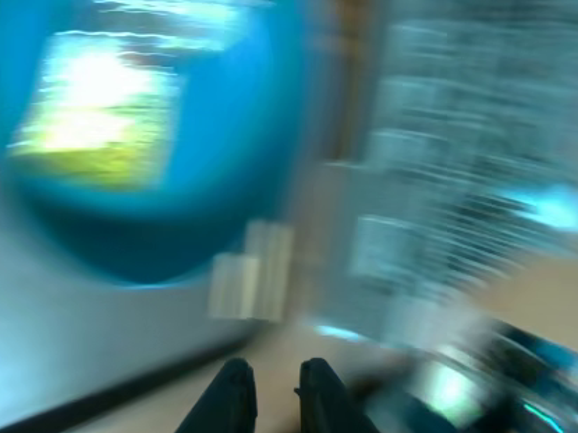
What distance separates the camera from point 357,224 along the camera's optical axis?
0.395m

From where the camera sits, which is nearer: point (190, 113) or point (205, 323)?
point (190, 113)

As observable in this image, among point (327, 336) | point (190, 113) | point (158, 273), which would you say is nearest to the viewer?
point (158, 273)

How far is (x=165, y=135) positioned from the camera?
0.265m

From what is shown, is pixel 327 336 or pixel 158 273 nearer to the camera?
pixel 158 273

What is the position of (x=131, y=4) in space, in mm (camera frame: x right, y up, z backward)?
(-81, 109, -229)

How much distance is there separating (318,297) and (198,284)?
0.471 ft

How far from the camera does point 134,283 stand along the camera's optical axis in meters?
0.238

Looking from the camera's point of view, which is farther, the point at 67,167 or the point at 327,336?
the point at 327,336

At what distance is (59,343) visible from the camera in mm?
260

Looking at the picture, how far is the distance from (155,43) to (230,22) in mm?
54

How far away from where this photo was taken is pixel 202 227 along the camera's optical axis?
11.31 inches

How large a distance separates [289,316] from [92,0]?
287 mm

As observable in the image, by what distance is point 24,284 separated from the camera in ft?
0.779

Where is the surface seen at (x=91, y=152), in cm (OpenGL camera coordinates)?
(-10.7, 3.5, -24.0)

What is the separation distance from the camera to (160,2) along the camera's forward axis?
23.6cm

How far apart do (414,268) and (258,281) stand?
0.410 ft

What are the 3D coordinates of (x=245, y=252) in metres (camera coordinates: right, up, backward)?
(-0.034, -0.028, -0.347)

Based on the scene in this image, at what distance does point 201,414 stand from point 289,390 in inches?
15.59

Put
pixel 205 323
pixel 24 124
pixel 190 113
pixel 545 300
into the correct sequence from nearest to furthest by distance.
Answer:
1. pixel 24 124
2. pixel 190 113
3. pixel 205 323
4. pixel 545 300

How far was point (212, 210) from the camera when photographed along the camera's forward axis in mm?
294

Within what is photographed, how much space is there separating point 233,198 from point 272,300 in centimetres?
11.9

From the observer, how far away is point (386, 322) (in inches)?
15.16
